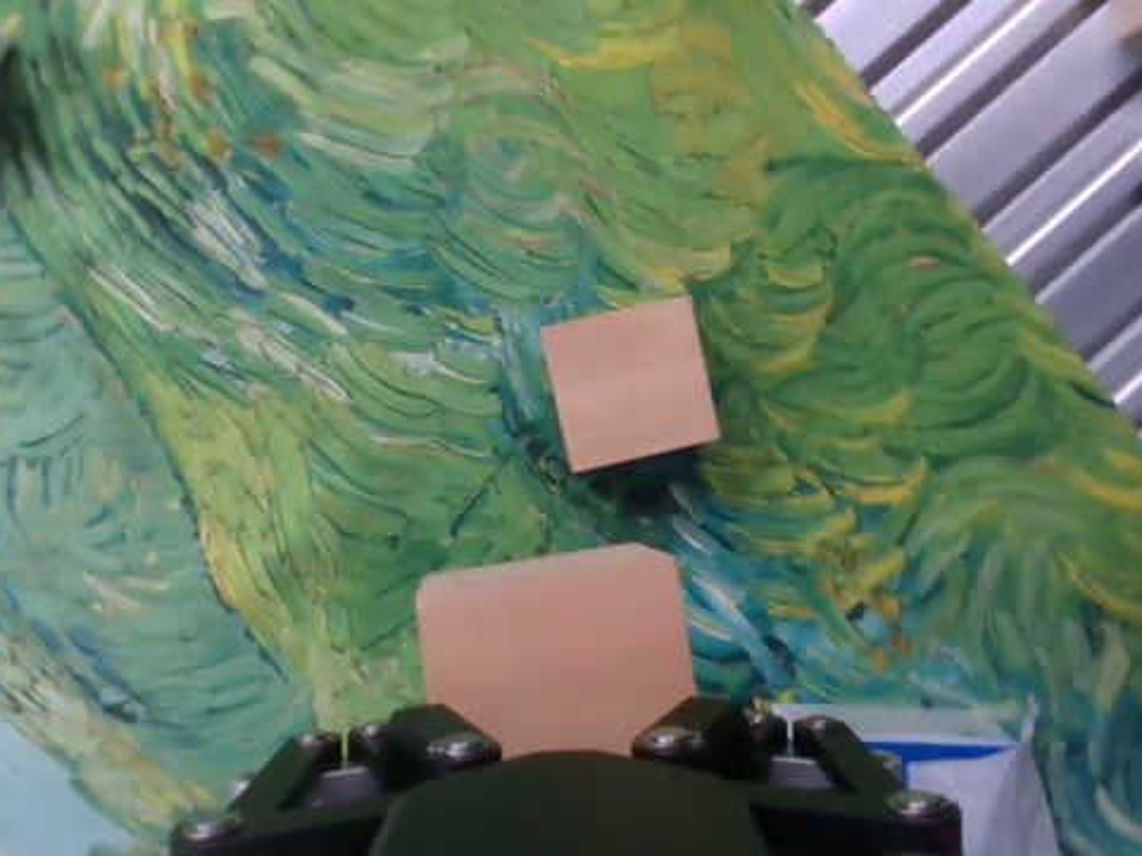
Along the viewing direction, how far away is the block @ (622, 355), in inches? Leave out the unit.
16.5
I'm about to grab the block @ (622, 355). How wide is it, in inches? Leave out the unit.
2.4
